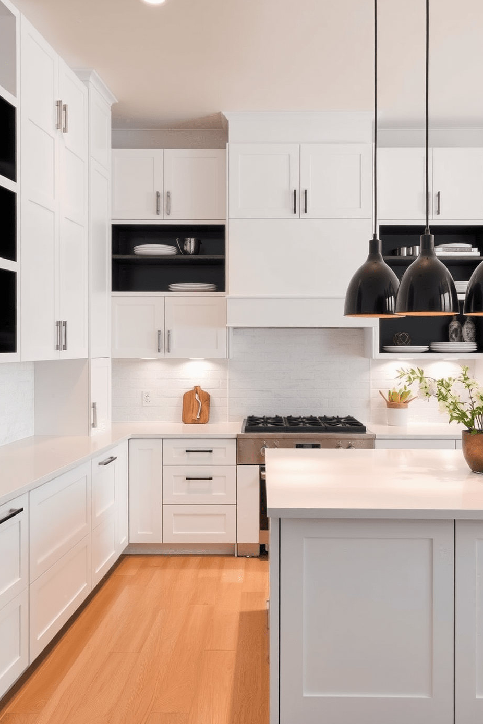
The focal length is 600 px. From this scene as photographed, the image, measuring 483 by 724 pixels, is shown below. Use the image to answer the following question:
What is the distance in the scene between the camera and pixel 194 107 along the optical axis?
4.02 metres

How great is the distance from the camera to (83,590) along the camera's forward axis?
3079 millimetres

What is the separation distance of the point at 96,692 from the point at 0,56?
2.73 metres

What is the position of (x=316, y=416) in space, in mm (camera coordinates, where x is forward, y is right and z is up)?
(4480, 559, -409)

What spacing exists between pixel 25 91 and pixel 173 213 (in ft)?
5.25

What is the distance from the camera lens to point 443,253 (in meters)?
4.14

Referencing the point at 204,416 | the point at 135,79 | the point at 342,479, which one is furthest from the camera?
the point at 204,416

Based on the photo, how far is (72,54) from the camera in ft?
10.9

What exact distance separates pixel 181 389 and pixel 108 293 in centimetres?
93

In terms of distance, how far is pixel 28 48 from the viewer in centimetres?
275

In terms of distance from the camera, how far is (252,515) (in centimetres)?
397

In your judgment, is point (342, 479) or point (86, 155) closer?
point (342, 479)

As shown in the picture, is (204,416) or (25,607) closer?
(25,607)

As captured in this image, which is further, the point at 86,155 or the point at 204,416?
the point at 204,416

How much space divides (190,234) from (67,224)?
135 centimetres

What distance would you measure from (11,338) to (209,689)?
1.70 m

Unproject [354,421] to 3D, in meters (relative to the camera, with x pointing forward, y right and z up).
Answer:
(4.21, 0.79, -0.42)

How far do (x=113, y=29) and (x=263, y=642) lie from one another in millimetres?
3113

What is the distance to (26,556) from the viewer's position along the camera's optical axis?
2383mm

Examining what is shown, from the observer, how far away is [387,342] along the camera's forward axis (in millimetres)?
4528

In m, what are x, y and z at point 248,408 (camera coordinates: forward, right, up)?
(4.52, 0.05, -0.35)

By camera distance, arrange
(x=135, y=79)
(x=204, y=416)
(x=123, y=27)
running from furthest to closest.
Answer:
1. (x=204, y=416)
2. (x=135, y=79)
3. (x=123, y=27)

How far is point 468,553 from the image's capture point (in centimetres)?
201
